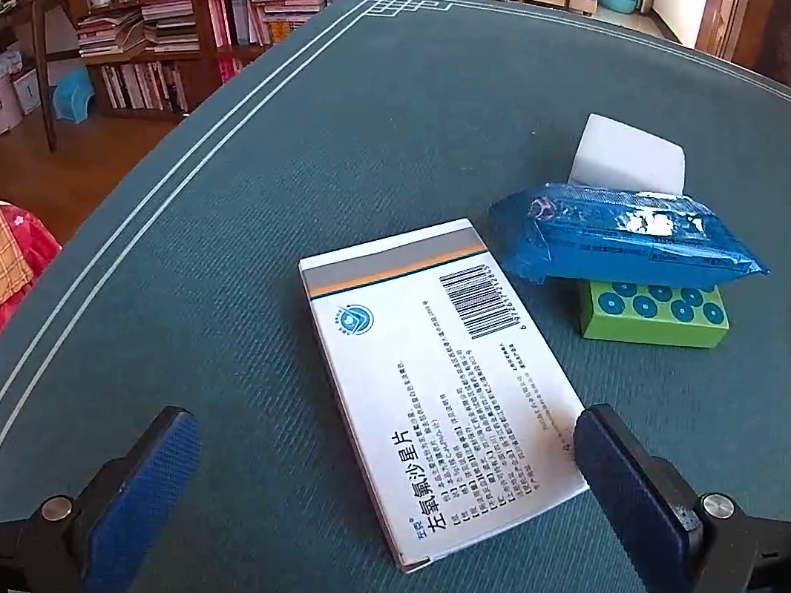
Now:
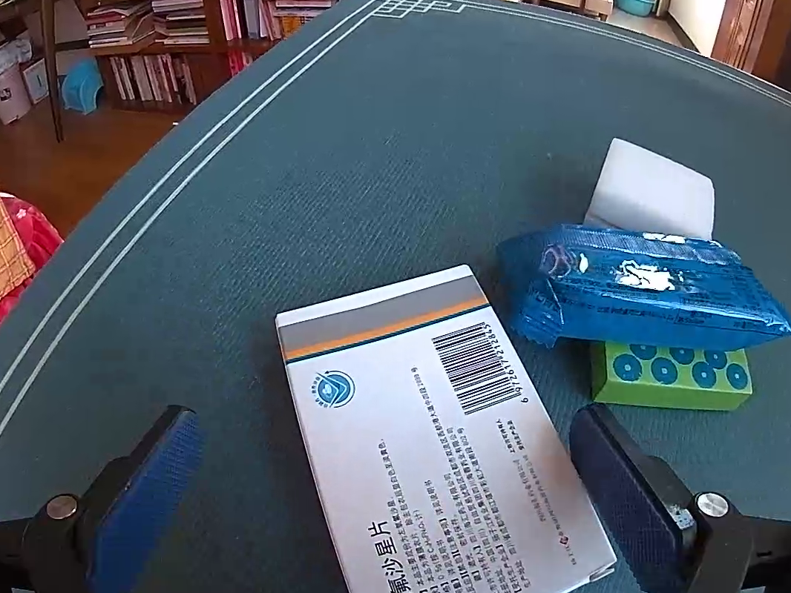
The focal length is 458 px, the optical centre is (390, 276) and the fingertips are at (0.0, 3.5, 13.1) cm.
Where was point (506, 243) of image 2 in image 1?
[500, 201]
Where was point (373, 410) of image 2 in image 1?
[390, 336]
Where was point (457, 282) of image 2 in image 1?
[458, 232]
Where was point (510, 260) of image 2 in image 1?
[502, 212]
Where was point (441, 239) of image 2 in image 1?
[441, 201]
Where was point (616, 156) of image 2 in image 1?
[593, 127]
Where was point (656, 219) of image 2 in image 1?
[631, 179]
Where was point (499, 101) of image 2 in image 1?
[487, 88]
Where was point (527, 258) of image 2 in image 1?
[518, 209]
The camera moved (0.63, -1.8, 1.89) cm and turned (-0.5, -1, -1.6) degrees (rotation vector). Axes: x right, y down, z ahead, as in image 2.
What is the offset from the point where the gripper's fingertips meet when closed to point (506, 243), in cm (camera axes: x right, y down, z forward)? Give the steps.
In image 1: (500, 201)
Lens distortion: small
Corrected for the turn = (500, 201) rotated by (0.5, 1, 1.6) degrees = (511, 200)
Parallax in y = 200 - 243 = -43 px
Pixels from centre = 200 - 276 = -76 px
Depth = (focal length * move down - pixels from centre * move ahead) / parallax = (458 * (-1.8) - (-76) * 1.89) / (-43) = (-824.4 - (-143.64)) / (-43) = -680.76 / (-43) = 15.8 cm
Right of the camera = (x - centre x) * depth / focal length = (506 - 390) * 15.8 / 458 = 4.0 cm
Down from the camera = (y - centre y) * depth / focal length = (243 - 276) * 15.8 / 458 = -1.1 cm
Offset = (right, down, depth) - fingertips = (4.0, -1.1, 15.8) - (0.0, 3.5, 13.1) = (4.0, -4.6, 2.7) cm
Between the fingers? no
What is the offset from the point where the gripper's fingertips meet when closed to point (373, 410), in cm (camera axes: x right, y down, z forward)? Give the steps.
In image 1: (390, 336)
Lens distortion: small
Corrected for the turn = (390, 336) rotated by (0.5, 1, 1.6) degrees = (396, 332)
Parallax in y = 332 - 410 = -78 px
Pixels from centre = 332 - 276 = 56 px
Depth = (focal length * move down - pixels from centre * move ahead) / parallax = (458 * (-1.8) - 56 * 1.89) / (-78) = (-824.4 - 105.84) / (-78) = -930.24 / (-78) = 11.9 cm
Right of the camera = (x - centre x) * depth / focal length = (373 - 390) * 11.9 / 458 = -0.4 cm
Down from the camera = (y - centre y) * depth / focal length = (410 - 276) * 11.9 / 458 = 3.5 cm
Offset = (right, down, depth) - fingertips = (-0.4, 3.5, 11.9) - (0.0, 3.5, 13.1) = (-0.4, 0.0, -1.2) cm
Between the fingers? yes
